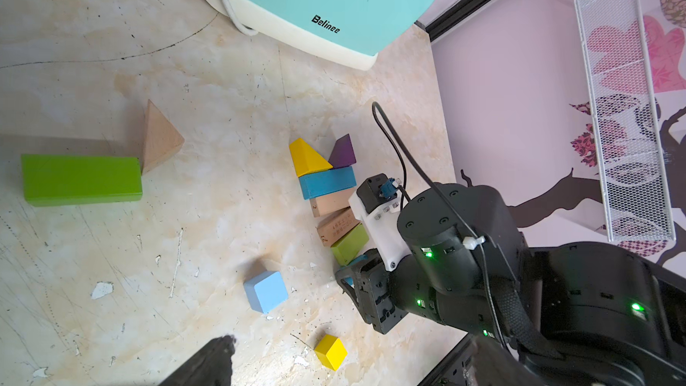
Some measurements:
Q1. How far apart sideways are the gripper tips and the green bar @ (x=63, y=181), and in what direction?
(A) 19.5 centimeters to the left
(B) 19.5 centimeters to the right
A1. (A)

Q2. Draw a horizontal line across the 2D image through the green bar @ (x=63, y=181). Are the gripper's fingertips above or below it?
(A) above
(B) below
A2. (B)

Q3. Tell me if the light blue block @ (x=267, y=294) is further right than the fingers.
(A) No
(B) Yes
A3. (A)

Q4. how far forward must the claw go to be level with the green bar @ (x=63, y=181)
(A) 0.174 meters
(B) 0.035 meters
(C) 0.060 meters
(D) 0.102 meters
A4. (D)

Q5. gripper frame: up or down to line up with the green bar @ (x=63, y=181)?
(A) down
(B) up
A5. (B)

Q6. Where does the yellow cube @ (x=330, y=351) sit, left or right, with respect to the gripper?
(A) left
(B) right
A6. (A)

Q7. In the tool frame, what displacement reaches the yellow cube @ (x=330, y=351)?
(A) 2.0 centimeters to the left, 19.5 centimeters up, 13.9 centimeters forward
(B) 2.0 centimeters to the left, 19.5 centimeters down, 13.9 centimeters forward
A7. (B)

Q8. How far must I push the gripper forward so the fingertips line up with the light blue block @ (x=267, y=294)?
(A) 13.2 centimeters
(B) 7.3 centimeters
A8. (A)

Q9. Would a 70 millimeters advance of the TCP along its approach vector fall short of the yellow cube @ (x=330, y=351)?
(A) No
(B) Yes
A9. (B)

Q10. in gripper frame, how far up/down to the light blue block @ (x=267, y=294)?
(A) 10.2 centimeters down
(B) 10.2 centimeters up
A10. (A)

